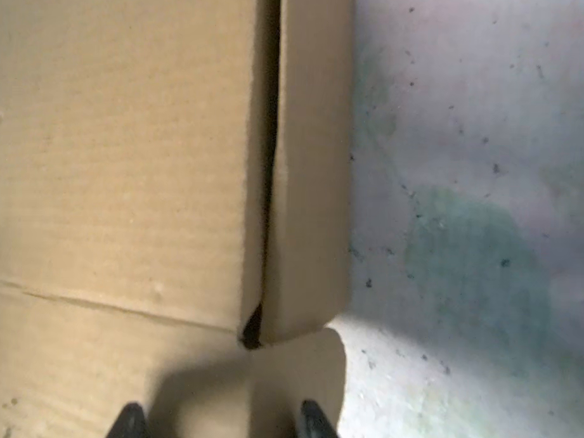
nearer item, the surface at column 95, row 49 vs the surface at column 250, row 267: The surface at column 250, row 267.
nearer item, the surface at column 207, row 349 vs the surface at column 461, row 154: The surface at column 207, row 349.
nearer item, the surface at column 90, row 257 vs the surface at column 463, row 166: The surface at column 90, row 257.
